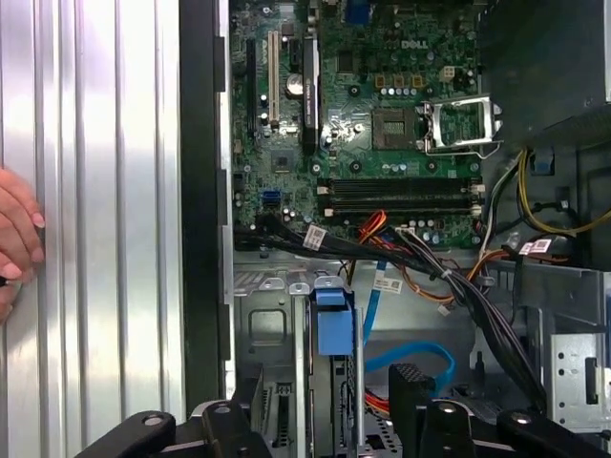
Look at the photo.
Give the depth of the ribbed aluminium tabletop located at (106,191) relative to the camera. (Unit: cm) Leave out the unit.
37.8
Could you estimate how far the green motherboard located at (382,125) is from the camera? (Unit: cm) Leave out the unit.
36.9
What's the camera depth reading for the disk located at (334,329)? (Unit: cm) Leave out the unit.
22.7
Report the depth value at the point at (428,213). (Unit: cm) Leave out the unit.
36.4
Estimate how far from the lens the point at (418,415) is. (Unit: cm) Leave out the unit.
11.6
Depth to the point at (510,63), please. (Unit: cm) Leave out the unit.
33.4
